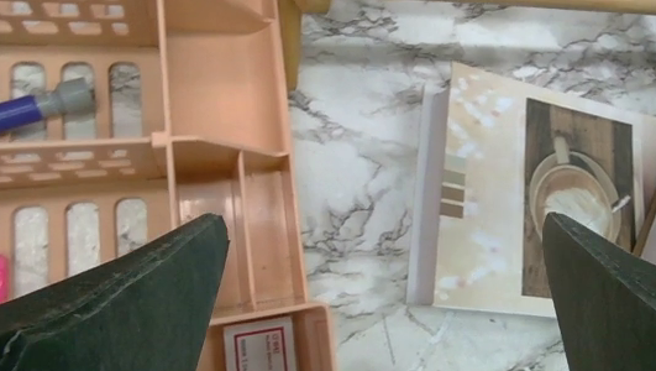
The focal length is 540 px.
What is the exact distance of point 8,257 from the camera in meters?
0.30

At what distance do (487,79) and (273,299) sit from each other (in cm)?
19.3

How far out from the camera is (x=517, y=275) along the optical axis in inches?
12.67

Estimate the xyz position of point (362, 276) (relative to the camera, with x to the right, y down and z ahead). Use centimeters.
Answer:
(2.3, 5.7, 34.4)

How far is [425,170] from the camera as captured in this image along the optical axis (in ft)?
1.20

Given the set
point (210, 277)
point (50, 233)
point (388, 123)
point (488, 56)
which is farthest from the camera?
point (488, 56)

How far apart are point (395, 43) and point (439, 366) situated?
22.3 cm

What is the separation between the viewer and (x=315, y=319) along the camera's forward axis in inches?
10.33

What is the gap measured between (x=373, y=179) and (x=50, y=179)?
0.596 ft

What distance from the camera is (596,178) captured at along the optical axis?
35.0 cm

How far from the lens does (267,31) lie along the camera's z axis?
318 mm

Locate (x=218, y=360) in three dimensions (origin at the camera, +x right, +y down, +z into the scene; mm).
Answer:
(-58, 94, 306)

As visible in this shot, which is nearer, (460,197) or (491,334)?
(460,197)

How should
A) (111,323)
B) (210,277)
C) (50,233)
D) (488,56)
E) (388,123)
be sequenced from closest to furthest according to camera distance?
1. (111,323)
2. (210,277)
3. (50,233)
4. (388,123)
5. (488,56)

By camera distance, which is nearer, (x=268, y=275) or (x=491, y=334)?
(x=268, y=275)

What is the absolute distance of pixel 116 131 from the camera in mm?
325

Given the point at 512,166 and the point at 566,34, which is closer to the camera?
the point at 512,166

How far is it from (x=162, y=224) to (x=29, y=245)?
65 mm

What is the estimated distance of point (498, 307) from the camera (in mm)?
315

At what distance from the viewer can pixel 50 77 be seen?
31.9 centimetres

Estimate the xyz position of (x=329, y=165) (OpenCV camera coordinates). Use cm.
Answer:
(0.2, -1.4, 35.2)
